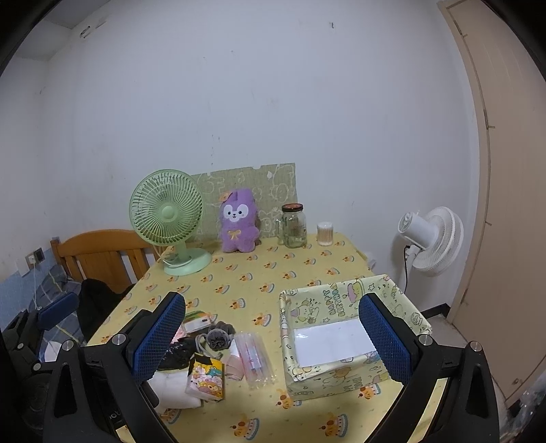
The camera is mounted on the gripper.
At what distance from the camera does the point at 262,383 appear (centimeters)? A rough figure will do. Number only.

26

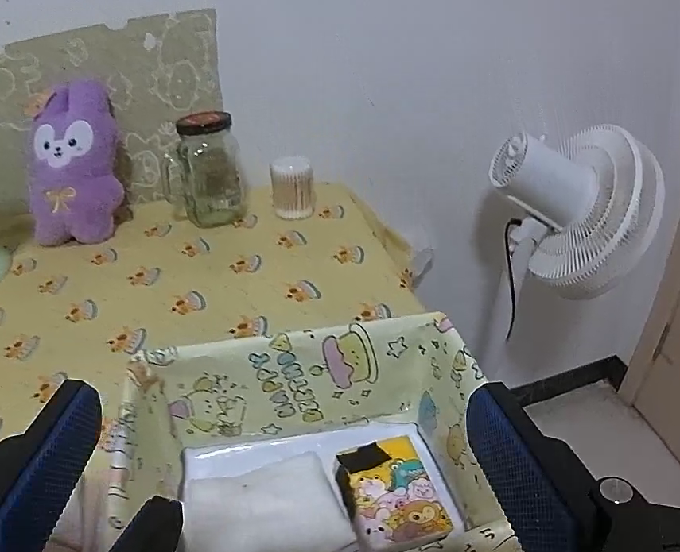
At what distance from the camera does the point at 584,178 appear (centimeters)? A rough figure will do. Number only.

66

